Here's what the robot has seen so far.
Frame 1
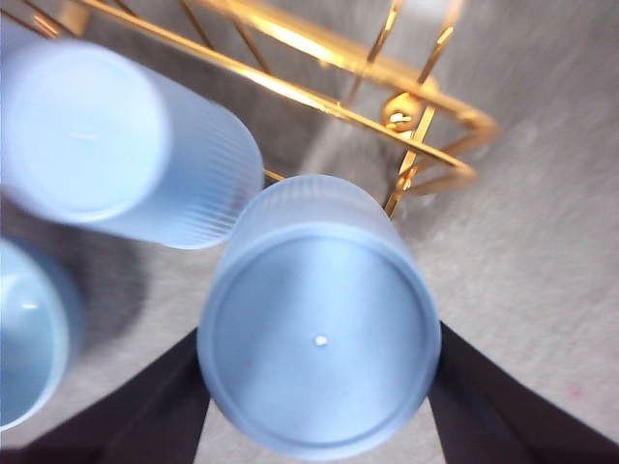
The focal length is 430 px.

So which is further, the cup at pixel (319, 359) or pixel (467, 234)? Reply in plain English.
Pixel (467, 234) lies farther out.

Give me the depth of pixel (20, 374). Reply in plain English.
28.2 centimetres.

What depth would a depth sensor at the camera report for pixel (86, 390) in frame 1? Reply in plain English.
Roughly 30.0 centimetres.

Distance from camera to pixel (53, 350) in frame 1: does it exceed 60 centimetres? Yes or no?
no

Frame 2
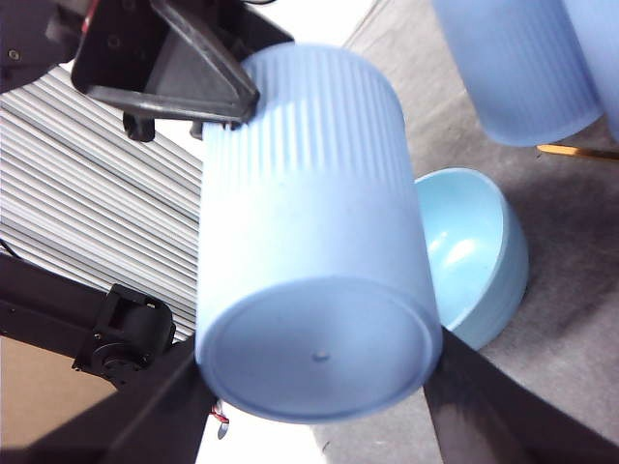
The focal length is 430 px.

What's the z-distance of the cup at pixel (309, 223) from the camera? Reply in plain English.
About 8.7 centimetres from the camera.

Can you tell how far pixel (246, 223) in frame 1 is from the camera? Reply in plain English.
It's about 11.3 centimetres away.

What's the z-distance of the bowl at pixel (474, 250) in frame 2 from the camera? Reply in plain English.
About 27.7 centimetres from the camera.

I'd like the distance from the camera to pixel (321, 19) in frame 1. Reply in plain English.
I'd say 26.4 centimetres.

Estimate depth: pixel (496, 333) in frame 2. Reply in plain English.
Maybe 22.6 centimetres.

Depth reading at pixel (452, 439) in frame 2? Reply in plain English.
Roughly 9.3 centimetres.

